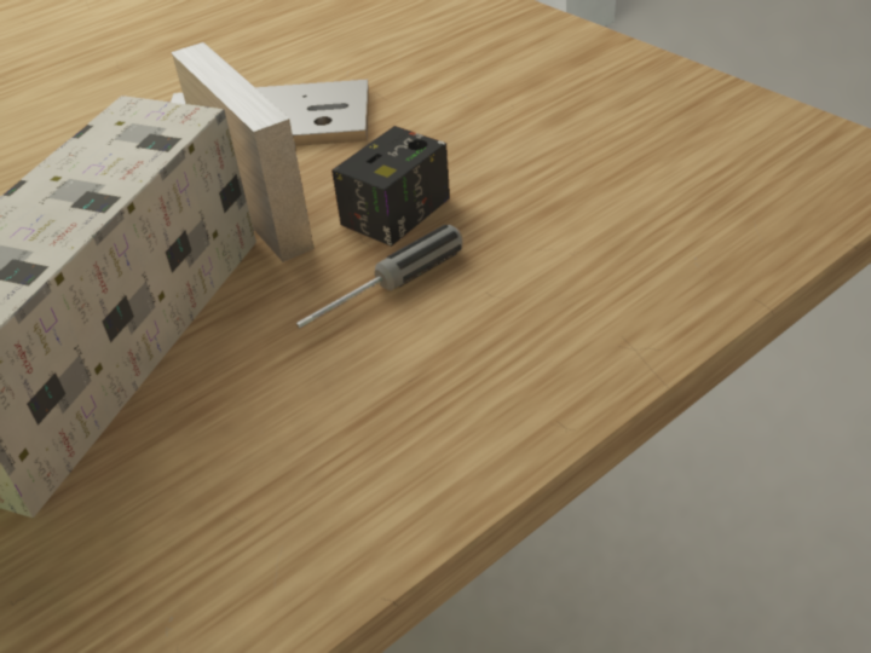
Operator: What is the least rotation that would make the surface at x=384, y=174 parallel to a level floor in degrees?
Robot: 0
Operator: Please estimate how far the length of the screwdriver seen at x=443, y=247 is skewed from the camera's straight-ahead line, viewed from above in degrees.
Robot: 53
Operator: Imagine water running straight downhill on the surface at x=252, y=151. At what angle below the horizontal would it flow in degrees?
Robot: 89
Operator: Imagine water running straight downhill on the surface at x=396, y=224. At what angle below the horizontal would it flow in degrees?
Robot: 90
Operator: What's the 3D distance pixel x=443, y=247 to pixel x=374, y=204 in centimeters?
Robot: 5
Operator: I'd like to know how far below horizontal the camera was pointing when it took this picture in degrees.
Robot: 42
